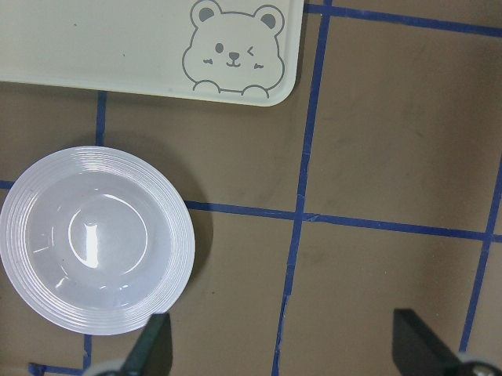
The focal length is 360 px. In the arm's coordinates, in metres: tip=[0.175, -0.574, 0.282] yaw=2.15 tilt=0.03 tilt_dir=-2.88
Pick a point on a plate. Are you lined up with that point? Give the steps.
Plate: at (98, 243)
Where the gripper would land: (261, 215)
Offset right in the picture: about -0.196 m
Offset up in the picture: about -0.028 m
Picture right, in the arm's axes = (cos(yaw), sin(yaw)) = (cos(2.15), sin(2.15)) = (-0.547, 0.837)
Picture up, in the arm's axes = (-sin(yaw), cos(yaw)) = (-0.837, -0.547)
Move = offset right * picture right + offset up * picture up = -0.196 * (-0.547, 0.837) + (-0.028) * (-0.837, -0.547) = (0.131, -0.149) m
New position = tip + move = (0.175, -0.574) + (0.131, -0.149) = (0.306, -0.723) m
Length of the move = sqrt(0.131^2 + (-0.149)^2) = 0.198 m
Lined up (within 0.02 m)? 0.198 >= 0.02, so no
